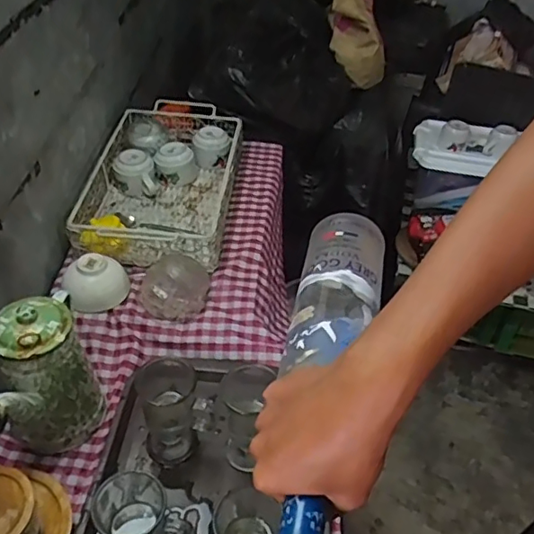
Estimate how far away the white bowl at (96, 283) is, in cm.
92.1
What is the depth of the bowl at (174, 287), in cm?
92.3
